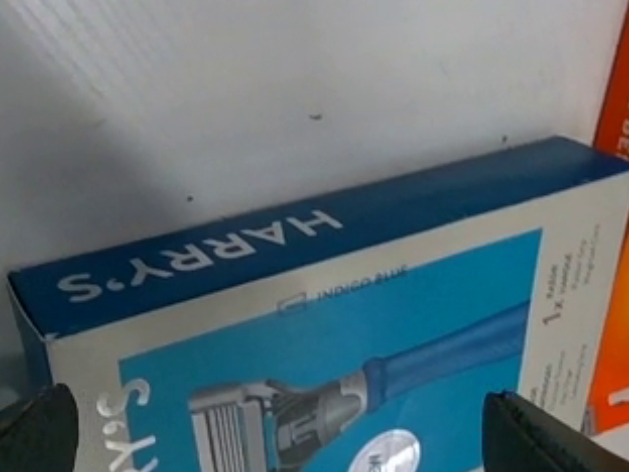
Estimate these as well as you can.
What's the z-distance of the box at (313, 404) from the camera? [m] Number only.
0.218
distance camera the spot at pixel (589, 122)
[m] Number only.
0.285
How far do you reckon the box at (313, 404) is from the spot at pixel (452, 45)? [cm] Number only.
11.3
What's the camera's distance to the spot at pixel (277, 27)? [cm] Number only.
20.8
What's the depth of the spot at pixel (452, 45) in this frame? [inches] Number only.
9.4
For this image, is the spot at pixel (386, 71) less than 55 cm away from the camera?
Yes.
